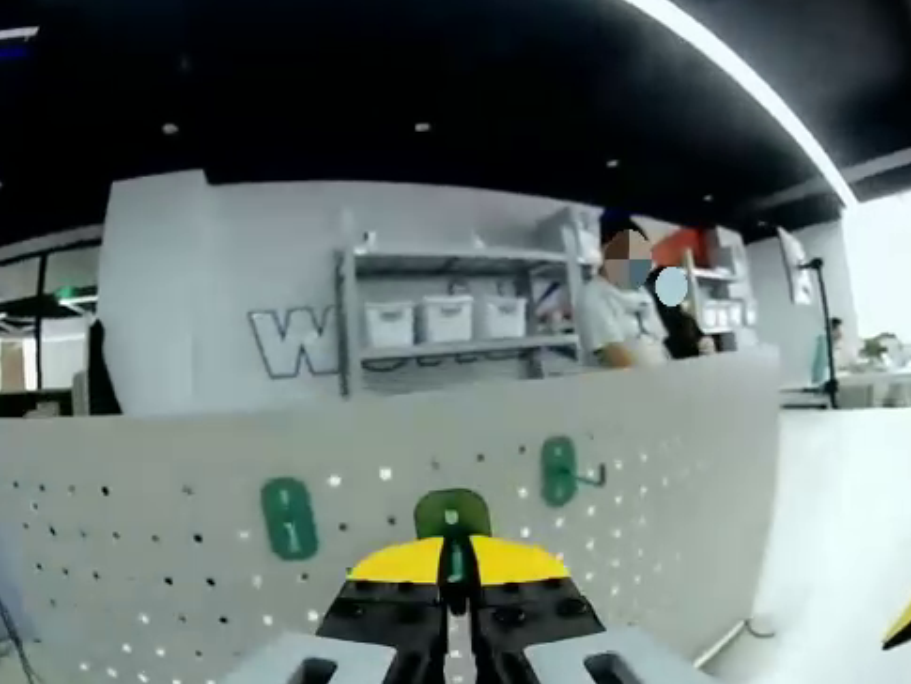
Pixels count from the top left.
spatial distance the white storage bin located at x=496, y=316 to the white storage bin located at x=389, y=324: 25.2 inches
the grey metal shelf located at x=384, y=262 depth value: 92.6 inches
